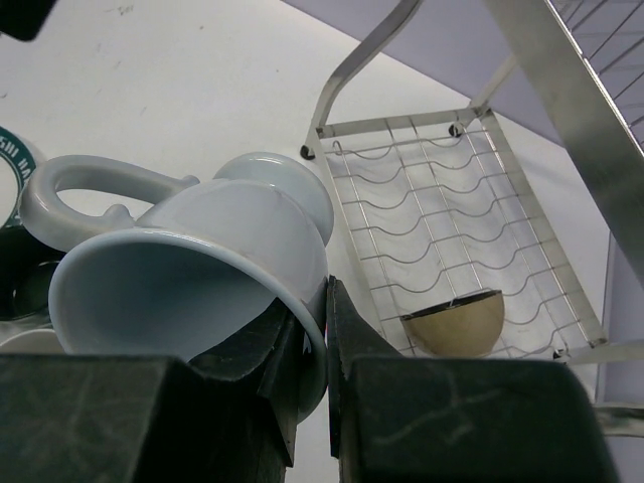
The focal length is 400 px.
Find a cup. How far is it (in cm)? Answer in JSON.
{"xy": [168, 281], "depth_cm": 15.9}
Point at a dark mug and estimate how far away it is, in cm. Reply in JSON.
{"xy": [27, 262], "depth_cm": 40.1}
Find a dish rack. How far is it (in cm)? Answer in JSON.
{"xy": [444, 221], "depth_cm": 53.2}
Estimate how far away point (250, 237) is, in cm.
11.3
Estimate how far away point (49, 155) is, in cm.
48.8
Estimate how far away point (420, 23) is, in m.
0.616
